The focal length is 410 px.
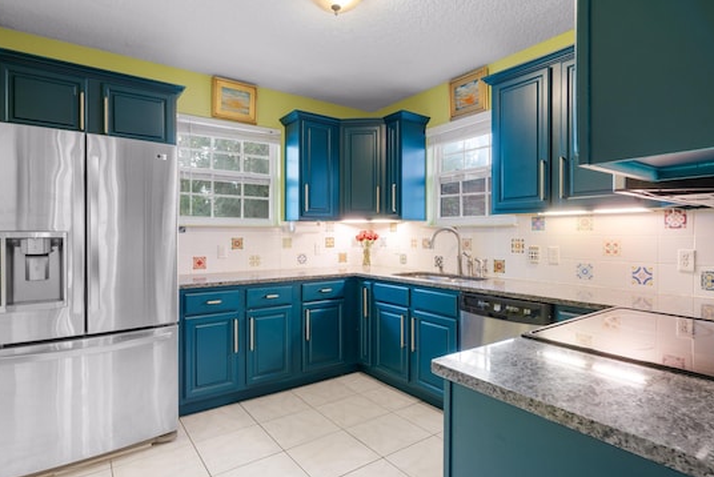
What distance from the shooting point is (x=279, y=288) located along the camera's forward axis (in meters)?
3.08

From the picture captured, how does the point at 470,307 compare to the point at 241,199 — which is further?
the point at 241,199

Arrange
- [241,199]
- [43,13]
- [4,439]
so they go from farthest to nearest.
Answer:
[241,199], [43,13], [4,439]

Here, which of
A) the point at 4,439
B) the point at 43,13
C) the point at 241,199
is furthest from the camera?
the point at 241,199

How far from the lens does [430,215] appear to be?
3.67m

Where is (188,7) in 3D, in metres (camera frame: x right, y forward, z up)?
(-0.99, 2.41, 1.35)

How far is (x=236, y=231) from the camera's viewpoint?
11.5ft

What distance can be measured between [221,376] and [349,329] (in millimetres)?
1071

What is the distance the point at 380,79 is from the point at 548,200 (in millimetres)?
1789

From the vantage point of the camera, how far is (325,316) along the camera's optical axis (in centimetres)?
330

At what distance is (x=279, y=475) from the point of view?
2047 mm

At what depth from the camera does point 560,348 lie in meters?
1.12

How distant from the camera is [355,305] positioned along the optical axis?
3.45 metres

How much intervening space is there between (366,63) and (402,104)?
0.93 m

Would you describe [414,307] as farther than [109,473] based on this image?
Yes

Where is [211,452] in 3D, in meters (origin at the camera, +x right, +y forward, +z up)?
(-0.81, 2.27, -1.20)

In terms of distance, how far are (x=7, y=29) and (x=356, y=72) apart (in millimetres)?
2331

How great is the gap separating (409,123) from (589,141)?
9.81 feet

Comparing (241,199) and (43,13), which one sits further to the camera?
(241,199)

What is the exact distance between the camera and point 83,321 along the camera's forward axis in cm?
214

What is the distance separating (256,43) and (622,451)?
9.78 feet

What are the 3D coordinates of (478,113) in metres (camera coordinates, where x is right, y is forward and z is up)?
(0.98, 3.23, 1.00)

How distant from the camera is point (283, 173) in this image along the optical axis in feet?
12.3
